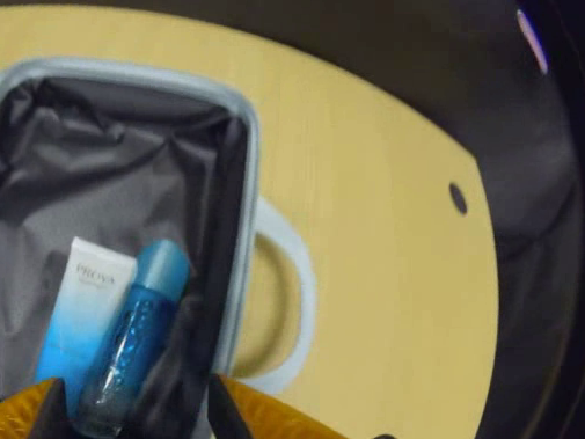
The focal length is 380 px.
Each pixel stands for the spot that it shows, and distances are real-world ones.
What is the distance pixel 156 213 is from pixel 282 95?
27.9 cm

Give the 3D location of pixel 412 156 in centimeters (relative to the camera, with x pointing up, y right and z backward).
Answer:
(9.6, 17.2, -50.0)

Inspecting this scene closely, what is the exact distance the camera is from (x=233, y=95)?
0.901 ft

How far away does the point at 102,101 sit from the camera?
0.274m

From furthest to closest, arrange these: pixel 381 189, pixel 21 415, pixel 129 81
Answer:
pixel 381 189, pixel 129 81, pixel 21 415

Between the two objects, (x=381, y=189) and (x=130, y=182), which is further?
(x=381, y=189)

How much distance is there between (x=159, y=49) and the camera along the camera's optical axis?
0.448 m

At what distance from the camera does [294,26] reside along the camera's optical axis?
542 millimetres

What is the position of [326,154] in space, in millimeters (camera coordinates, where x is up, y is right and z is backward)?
(83, 43, -435)

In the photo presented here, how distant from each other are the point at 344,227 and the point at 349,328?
0.371 feet

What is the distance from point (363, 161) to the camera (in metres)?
0.453

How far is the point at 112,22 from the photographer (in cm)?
46.2

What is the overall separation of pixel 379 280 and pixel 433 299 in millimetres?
80

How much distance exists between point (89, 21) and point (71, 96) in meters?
0.305

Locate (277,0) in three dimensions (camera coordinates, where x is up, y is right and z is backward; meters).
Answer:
(0.375, 0.021, -0.503)

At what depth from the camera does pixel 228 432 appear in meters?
0.109

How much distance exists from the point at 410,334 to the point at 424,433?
12.1 cm

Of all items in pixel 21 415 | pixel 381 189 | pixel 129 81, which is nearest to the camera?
pixel 21 415

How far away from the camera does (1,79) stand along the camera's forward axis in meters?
0.230

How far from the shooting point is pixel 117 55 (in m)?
0.413

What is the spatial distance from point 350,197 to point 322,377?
208 mm

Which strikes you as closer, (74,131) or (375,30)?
(74,131)

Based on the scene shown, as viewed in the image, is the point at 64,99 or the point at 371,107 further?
the point at 371,107
